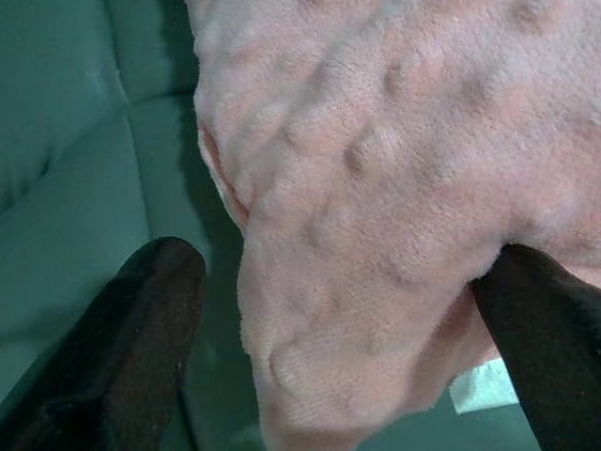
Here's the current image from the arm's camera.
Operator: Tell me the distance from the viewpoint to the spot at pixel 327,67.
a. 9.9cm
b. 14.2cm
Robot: a. 9.9cm
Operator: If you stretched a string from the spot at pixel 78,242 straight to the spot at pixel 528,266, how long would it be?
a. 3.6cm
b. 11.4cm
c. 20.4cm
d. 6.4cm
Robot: c. 20.4cm
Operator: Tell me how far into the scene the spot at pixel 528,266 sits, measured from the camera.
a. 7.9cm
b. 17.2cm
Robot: a. 7.9cm
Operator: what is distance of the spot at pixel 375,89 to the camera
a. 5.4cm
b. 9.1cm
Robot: b. 9.1cm
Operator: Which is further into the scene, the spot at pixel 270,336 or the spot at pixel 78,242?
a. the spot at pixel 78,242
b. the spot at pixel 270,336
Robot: a. the spot at pixel 78,242
